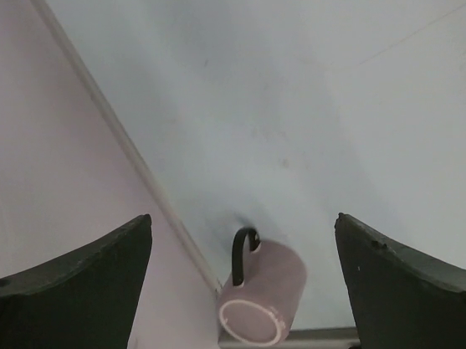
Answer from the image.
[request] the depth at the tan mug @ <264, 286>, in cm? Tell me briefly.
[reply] The distance from the camera to the tan mug @ <264, 286> is 34.3 centimetres.
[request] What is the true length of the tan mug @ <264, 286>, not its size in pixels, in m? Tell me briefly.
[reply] The length of the tan mug @ <264, 286> is about 0.117 metres.
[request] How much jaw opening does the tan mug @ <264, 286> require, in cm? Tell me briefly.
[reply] The span of the tan mug @ <264, 286> from edge to edge is 8.2 centimetres.
